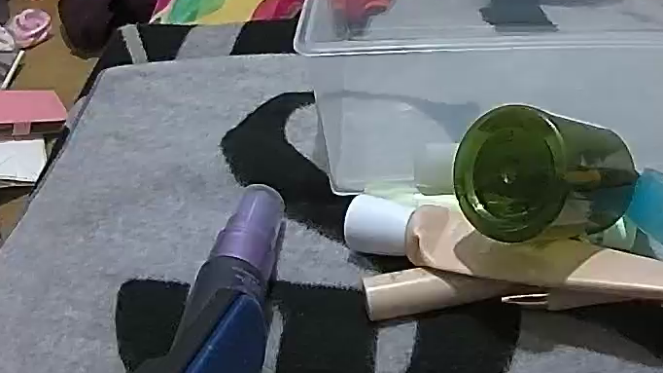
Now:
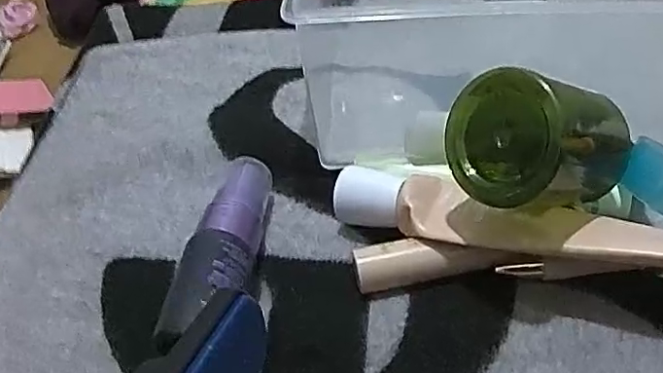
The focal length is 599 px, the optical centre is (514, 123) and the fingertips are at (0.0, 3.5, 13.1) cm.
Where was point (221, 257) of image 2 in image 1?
[234, 283]
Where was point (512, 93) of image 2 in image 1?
[519, 130]
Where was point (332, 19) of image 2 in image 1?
[344, 52]
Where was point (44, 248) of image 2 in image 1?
[58, 267]
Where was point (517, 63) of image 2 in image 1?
[524, 101]
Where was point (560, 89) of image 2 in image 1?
[565, 125]
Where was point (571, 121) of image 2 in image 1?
[576, 156]
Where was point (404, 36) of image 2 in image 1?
[414, 64]
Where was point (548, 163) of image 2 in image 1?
[554, 198]
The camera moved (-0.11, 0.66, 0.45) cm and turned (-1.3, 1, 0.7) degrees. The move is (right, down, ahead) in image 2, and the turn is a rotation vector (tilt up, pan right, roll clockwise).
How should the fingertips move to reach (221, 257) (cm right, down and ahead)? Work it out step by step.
Same point in image 1: (234, 283)
Lens distortion: too large to triangulate
Depth by eye ~ 16.9 cm
Right of the camera ~ -9.2 cm
Down from the camera ~ 4.2 cm
From the fingertips = (right, down, depth) - fingertips = (-9.2, 4.2, 16.9) - (0.0, 3.5, 13.1) = (-9.2, 0.7, 3.8) cm
Would the fingertips close on that exact spot? no
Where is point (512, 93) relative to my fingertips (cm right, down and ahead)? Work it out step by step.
Same point in image 1: (519, 130)
Lens distortion: small
Without the rotation = (519, 130) rotated by (1.3, -1, -0.7) degrees = (509, 116)
Disparity in y = 116 - 93 = 23 px
Pixels from centre = 116 - 123 = -7 px
Depth = (focal length * move down - pixels from centre * move ahead) / disparity = (599 * 0.66 - (-7) * 0.45) / 23 = (395.34 - (-3.15)) / 23 = 398.49 / 23 = 17.3 cm
Right of the camera = (x - centre x) * depth / focal length = (512 - 514) * 17.3 / 599 = -0.1 cm
Down from the camera = (y - centre y) * depth / focal length = (93 - 123) * 17.3 / 599 = -0.9 cm
From the fingertips = (right, down, depth) - fingertips = (-0.1, -0.9, 17.3) - (0.0, 3.5, 13.1) = (-0.1, -4.4, 4.2) cm
Would the fingertips close on that exact spot? no
